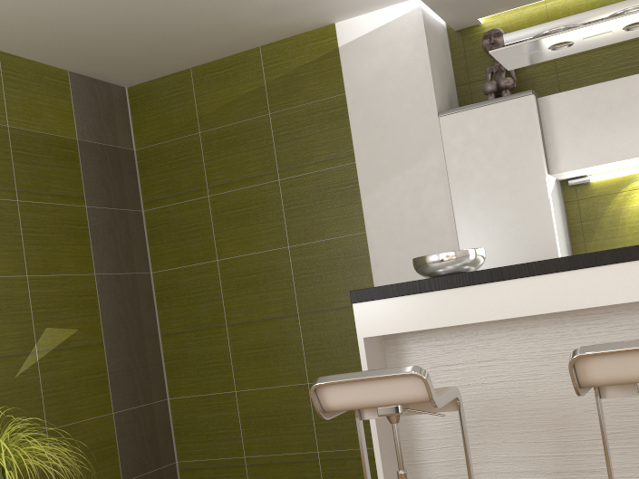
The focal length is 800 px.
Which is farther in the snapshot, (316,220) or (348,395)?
(316,220)

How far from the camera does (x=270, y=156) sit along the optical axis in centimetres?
498

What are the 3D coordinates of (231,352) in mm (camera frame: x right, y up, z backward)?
(-554, -716, -5084)

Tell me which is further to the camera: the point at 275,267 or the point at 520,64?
the point at 275,267

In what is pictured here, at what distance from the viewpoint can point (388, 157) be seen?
4639mm

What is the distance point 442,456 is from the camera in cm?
327

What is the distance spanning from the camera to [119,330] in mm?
4996

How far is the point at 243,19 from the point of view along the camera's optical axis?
4.57 meters

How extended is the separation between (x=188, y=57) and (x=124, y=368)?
77.0 inches

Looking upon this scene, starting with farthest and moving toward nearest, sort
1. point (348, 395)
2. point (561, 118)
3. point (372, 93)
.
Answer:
1. point (372, 93)
2. point (561, 118)
3. point (348, 395)

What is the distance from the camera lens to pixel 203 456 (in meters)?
5.16

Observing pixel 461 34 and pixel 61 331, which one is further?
pixel 461 34

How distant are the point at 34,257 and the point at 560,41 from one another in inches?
118

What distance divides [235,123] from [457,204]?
1.54 m

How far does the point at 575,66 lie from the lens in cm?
463

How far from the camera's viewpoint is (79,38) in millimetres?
4534

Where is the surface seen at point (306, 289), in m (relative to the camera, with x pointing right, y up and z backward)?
(-0.08, -0.30, -4.85)

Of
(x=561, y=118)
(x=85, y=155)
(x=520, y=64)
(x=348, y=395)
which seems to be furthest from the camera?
(x=85, y=155)

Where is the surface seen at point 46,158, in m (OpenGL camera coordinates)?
(-1.56, 0.46, -4.72)

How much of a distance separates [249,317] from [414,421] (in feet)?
6.27

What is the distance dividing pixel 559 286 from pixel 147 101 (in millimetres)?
3409

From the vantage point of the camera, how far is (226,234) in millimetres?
5118

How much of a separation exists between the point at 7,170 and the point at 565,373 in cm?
311
